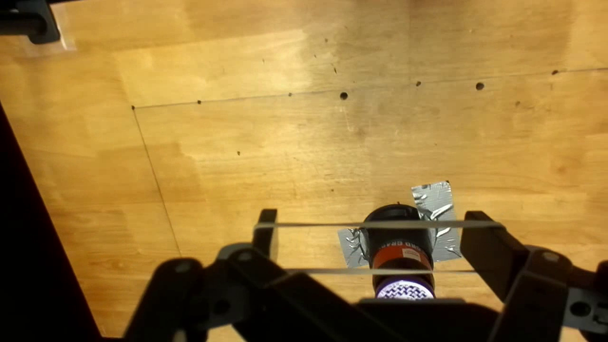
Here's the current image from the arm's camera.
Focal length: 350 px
Which is closest to the camera between the spot at pixel column 582, row 88 and the spot at pixel column 74, row 61?
Answer:
spot at pixel column 582, row 88
What is the distance between the camera and the spot at pixel column 241, row 107? Give it in mm.
Answer:
470
More than 600mm between the camera and the spot at pixel column 419, row 277?
Answer:
No
Can you tell me which is farther away, the spot at pixel column 581, row 19 or the pale elastic rubber at column 327, row 224?
Answer:
pale elastic rubber at column 327, row 224
What distance separates the spot at pixel column 102, row 41 from the camera? Give it in mm.
Answer:
468
Quick one: depth of the spot at pixel column 118, row 110? Give it in mm.
Answer:
507
